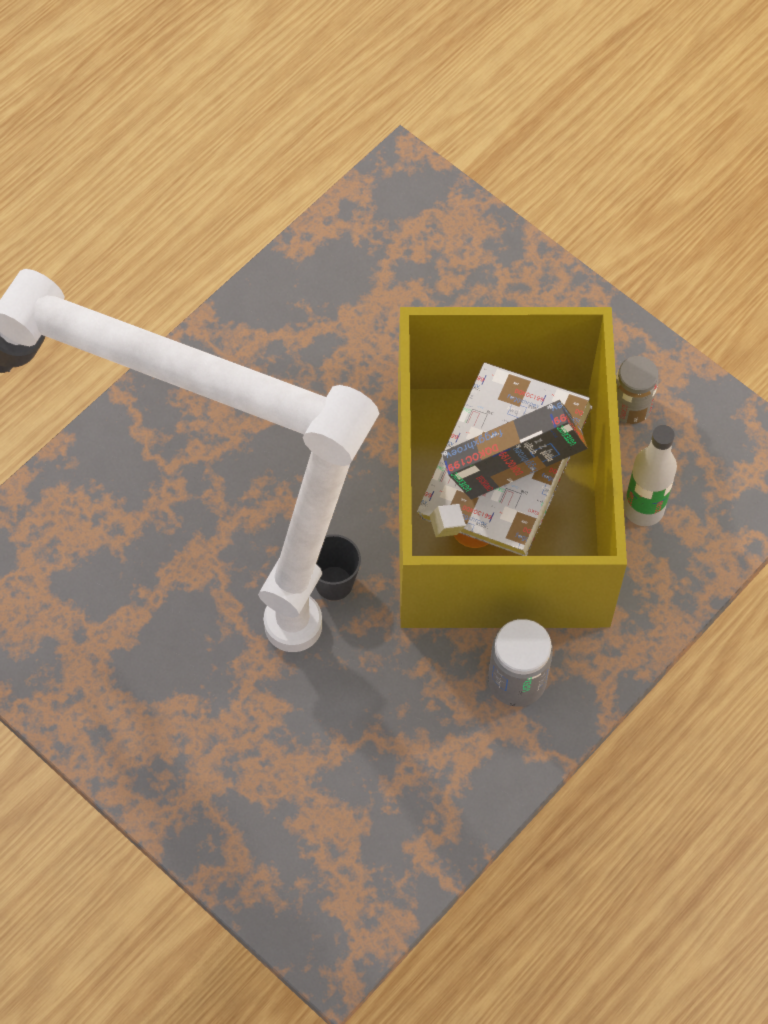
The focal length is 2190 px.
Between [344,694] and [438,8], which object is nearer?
[344,694]

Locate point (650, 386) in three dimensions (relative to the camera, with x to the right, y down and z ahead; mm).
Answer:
(387, -182, 3179)

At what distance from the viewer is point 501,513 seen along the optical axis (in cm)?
303.1

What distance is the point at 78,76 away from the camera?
4.672 metres

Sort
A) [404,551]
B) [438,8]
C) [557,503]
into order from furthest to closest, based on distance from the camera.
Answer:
[438,8], [557,503], [404,551]

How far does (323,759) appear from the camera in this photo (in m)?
3.040

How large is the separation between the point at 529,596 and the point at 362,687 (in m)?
0.272

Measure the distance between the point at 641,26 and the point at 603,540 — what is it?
1.986 metres

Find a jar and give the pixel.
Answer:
(636,389)

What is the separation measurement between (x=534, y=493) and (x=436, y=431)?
28.1 cm

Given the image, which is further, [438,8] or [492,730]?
[438,8]

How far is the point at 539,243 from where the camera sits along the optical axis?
134.21 inches

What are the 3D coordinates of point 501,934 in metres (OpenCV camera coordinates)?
(0.208, 0.747, 3.874)

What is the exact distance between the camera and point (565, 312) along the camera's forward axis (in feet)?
10.170

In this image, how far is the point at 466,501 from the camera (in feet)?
10.002

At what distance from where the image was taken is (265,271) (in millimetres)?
3382

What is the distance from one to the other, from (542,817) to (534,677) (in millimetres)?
1047

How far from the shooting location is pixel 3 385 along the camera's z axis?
171.05 inches
